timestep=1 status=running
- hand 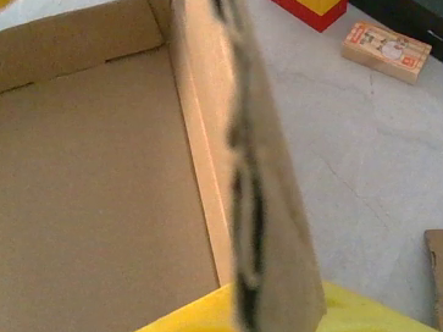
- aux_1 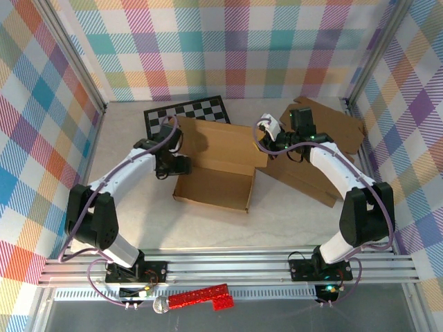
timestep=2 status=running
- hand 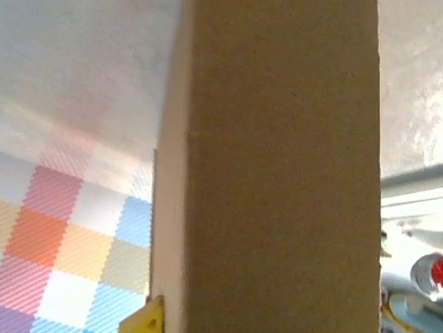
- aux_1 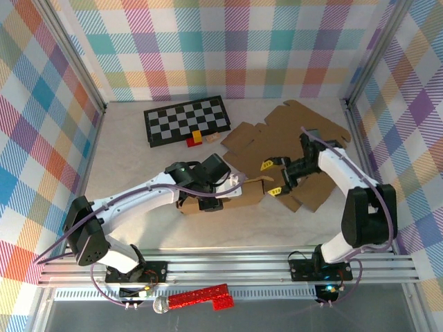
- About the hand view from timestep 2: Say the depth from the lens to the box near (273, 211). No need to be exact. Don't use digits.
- Twelve centimetres
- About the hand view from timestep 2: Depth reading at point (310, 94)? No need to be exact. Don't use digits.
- Thirteen centimetres
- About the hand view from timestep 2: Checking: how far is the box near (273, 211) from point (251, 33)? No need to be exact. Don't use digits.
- Five centimetres
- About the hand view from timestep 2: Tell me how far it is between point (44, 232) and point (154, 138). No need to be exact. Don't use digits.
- Forty-five centimetres
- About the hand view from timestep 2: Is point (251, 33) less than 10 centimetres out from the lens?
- No
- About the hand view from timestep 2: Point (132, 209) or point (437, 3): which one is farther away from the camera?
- Point (132, 209)
